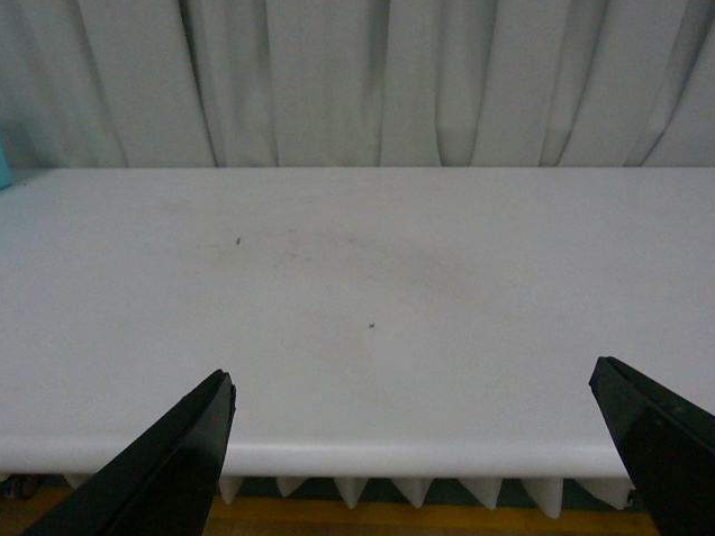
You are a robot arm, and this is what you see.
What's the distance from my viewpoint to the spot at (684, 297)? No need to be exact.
I'd say 16 in.
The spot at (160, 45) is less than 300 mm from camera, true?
no
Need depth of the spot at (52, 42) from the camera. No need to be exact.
22 in or so.
